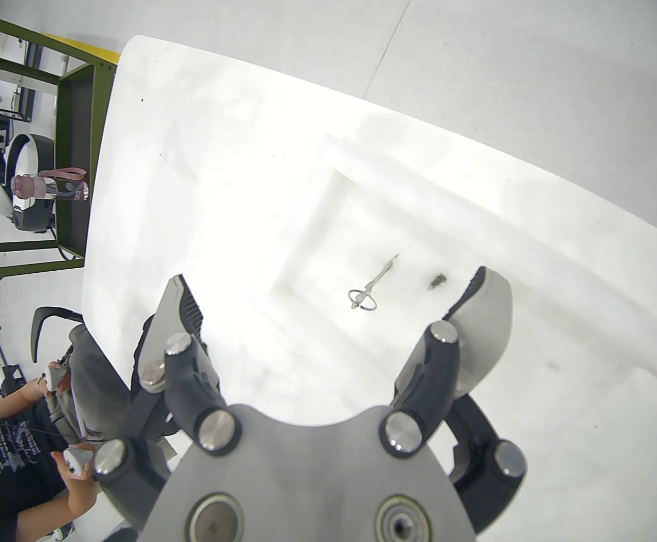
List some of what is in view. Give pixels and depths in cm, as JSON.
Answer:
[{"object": "shallow white tray", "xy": [330, 216], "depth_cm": 21.2}, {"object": "small metal key", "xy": [369, 289], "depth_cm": 21.2}]

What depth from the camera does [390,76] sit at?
27.88 inches

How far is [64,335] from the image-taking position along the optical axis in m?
2.05

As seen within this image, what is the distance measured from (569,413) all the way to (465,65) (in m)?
0.84

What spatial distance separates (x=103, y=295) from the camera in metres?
0.46

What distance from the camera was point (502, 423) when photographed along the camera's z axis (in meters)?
0.18

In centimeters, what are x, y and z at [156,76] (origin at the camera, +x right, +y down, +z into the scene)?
(-24.1, -27.2, 30.8)

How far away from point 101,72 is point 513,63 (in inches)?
46.30

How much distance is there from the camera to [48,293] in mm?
2076

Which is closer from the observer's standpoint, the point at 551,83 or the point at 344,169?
the point at 344,169

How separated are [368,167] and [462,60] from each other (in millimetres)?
769

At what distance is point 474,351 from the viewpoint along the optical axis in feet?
0.27

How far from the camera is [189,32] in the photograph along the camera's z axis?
1.00 meters

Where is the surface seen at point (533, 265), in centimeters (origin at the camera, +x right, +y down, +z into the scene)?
(13.4, -0.3, 15.9)

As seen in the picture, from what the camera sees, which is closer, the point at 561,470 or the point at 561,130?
the point at 561,470

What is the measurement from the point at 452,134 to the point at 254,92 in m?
0.20

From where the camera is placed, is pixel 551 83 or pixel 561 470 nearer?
pixel 561 470

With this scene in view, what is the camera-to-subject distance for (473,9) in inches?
23.59
